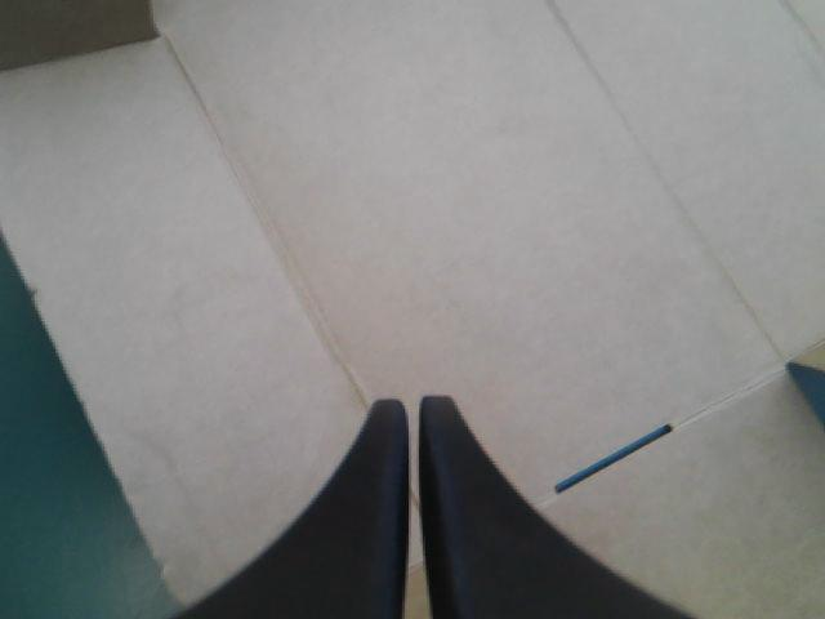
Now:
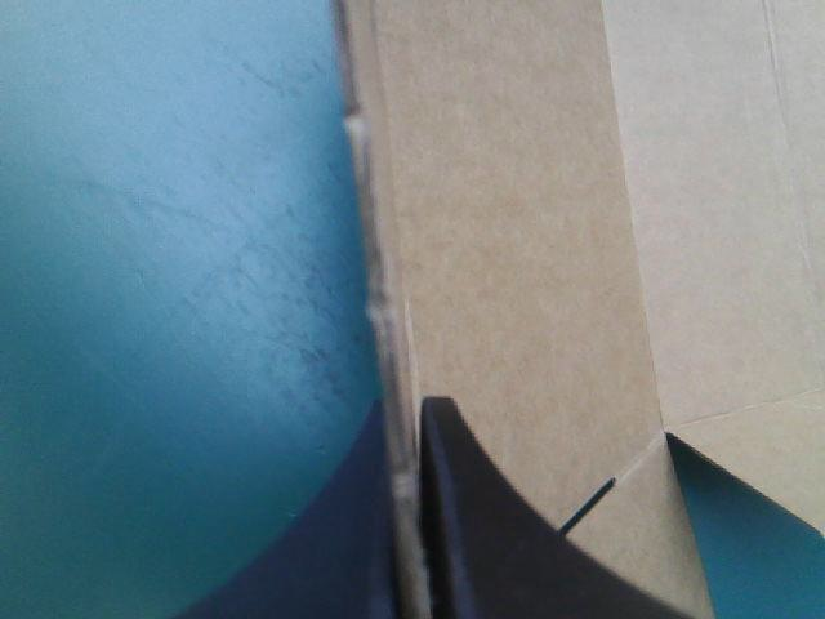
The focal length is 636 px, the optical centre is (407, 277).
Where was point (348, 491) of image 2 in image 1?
on the gripper
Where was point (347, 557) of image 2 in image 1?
on the gripper
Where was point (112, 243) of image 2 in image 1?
out of view
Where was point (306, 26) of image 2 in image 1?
out of view
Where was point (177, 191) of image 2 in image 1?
out of view
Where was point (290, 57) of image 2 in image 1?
out of view
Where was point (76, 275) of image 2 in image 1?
out of view
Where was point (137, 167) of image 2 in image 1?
out of view
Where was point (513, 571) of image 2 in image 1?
on the gripper
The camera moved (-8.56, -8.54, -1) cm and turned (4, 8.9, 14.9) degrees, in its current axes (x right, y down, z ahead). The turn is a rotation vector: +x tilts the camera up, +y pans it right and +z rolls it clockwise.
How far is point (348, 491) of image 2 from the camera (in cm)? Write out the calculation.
Same point in image 1: it moves with the camera, so can't triangulate
Depth by eye: about 8.4 cm
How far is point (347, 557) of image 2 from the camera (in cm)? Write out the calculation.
Same point in image 1: it moves with the camera, so can't triangulate
Depth by eye: about 6.9 cm
